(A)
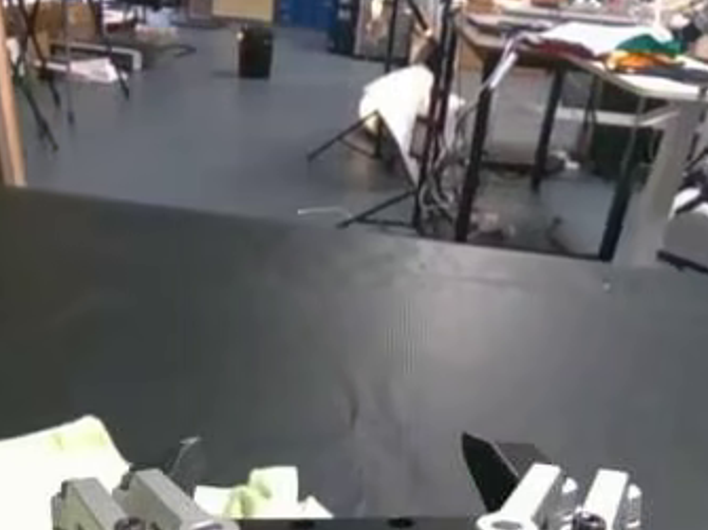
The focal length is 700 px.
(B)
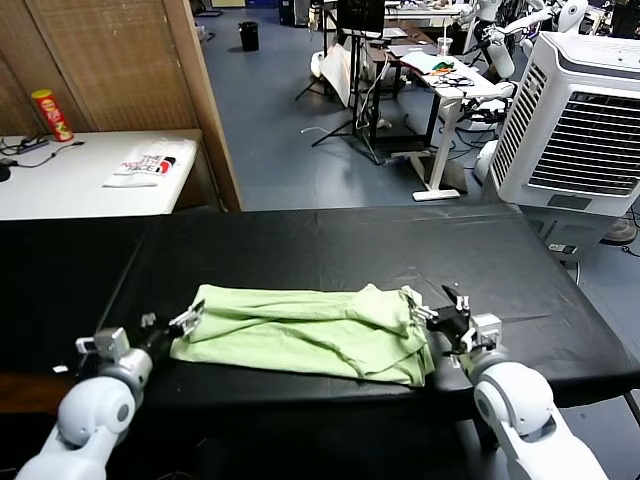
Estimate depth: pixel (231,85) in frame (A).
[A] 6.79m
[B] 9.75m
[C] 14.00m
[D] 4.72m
D
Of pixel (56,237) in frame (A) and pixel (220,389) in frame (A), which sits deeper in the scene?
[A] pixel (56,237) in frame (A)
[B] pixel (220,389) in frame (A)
A
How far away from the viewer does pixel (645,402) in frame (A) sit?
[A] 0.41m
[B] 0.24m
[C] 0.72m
A
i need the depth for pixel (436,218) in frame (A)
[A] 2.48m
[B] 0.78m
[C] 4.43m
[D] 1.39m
A
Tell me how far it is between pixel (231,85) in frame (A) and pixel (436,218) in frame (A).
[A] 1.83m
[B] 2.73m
B
